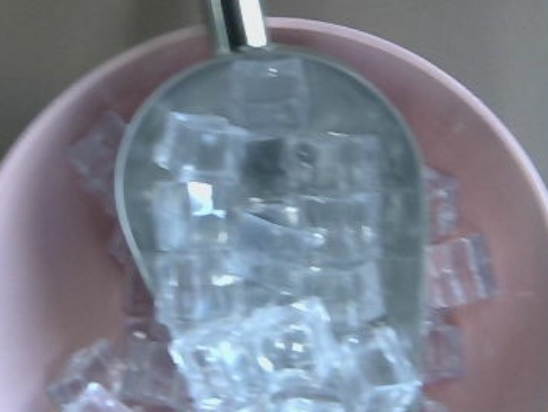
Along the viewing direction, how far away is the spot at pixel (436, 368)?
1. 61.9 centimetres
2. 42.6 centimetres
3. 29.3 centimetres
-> 3
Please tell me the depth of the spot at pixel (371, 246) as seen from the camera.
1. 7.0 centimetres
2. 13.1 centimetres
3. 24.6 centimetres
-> 3
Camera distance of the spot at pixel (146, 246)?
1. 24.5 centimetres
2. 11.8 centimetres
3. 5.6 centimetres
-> 1
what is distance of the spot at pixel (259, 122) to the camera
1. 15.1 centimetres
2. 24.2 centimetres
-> 2
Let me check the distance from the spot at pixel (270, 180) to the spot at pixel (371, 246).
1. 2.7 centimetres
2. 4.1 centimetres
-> 2
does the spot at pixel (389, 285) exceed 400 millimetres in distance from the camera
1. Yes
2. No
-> 2
